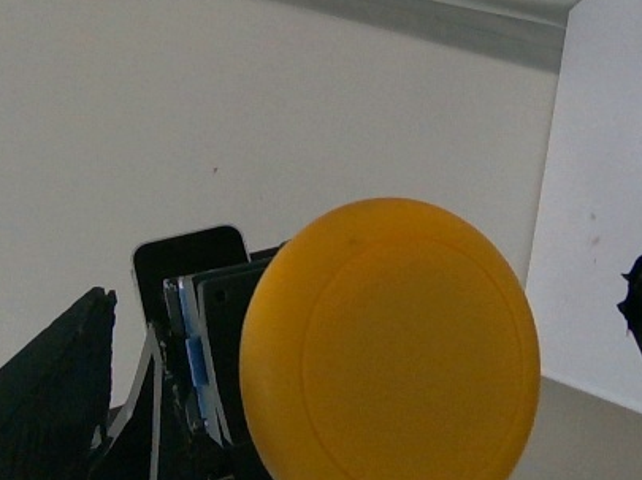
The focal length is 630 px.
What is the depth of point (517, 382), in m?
0.073
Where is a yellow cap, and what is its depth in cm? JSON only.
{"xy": [390, 355], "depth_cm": 7.1}
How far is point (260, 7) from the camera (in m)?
0.829
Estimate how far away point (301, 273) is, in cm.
7.2
